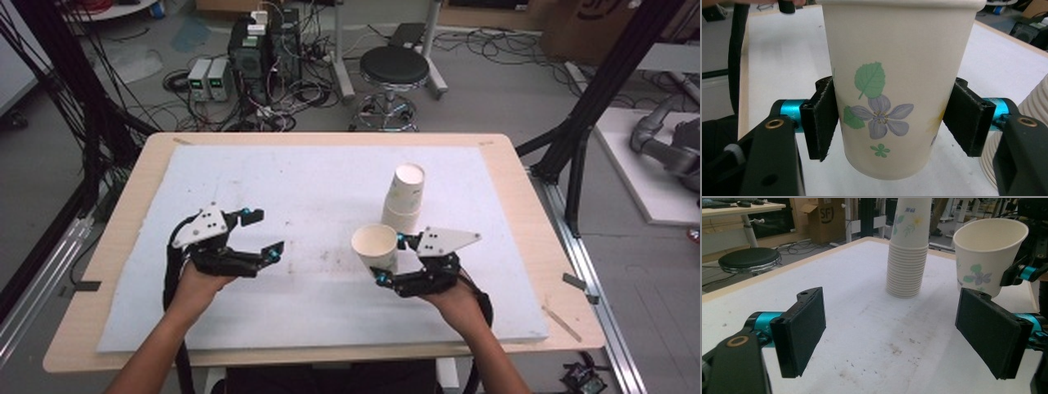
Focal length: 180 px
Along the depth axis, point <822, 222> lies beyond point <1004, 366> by 93.1 in.
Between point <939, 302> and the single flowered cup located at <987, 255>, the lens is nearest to the single flowered cup located at <987, 255>.
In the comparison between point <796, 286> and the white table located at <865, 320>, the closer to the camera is the white table located at <865, 320>.
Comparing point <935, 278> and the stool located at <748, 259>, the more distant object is the stool located at <748, 259>.
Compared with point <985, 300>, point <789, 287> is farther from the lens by 11.2 in.
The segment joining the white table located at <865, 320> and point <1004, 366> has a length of 9.1 in.
